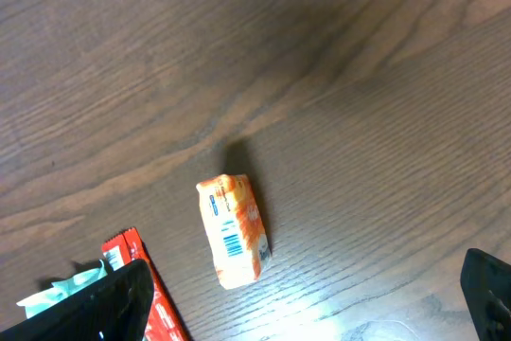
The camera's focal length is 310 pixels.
Moving the barcode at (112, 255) away from the photo's centre by pulling: which side is the puller on, left or right?
left

Is the barcode closer to the image's left edge than to its right edge?
yes

